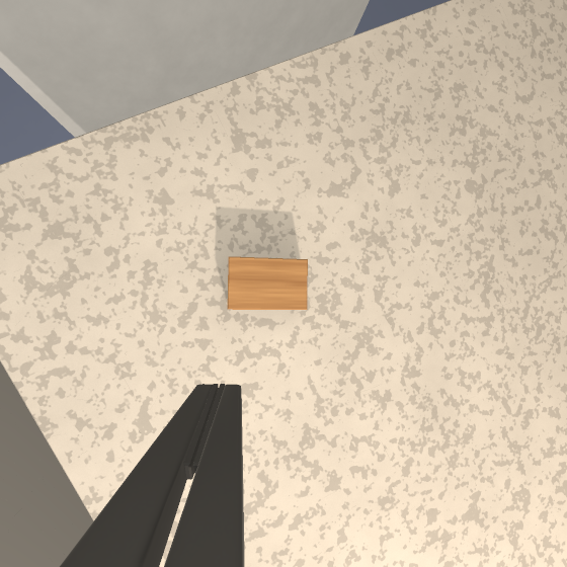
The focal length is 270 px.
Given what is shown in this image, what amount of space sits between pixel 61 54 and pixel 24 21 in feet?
0.209

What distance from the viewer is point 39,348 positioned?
188 millimetres

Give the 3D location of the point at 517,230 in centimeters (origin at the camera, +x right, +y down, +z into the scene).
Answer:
(22.5, -5.1, 25.9)

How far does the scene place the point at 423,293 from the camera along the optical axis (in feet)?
0.787

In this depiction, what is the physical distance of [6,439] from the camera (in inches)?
19.14

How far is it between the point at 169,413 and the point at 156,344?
0.172 feet

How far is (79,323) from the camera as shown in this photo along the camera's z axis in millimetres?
193

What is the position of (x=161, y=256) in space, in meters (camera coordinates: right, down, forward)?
(-0.092, -0.020, 0.203)

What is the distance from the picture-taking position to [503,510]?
0.248 meters

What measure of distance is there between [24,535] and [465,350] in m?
0.715

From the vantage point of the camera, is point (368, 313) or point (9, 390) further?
point (9, 390)

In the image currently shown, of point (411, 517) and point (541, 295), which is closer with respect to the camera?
point (411, 517)

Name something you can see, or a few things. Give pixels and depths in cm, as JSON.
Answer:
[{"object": "block", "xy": [267, 284], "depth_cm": 19.4}]

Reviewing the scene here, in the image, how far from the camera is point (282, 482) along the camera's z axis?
0.215 meters

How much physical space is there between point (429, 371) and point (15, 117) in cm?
126.5

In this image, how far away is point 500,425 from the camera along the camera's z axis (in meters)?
0.250

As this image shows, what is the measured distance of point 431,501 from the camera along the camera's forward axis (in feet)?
0.775
